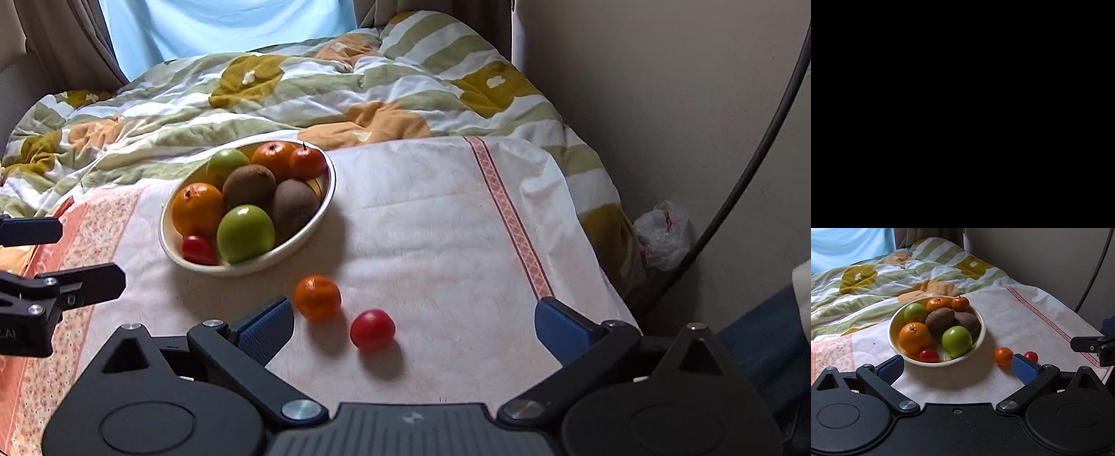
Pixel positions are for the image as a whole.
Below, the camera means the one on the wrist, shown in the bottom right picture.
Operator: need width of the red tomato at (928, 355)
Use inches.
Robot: 1.0 inches
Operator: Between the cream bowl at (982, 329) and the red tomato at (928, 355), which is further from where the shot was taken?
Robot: The cream bowl
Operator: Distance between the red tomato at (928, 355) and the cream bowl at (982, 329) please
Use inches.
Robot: 4.6 inches
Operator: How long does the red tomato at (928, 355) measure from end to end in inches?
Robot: 1.4 inches
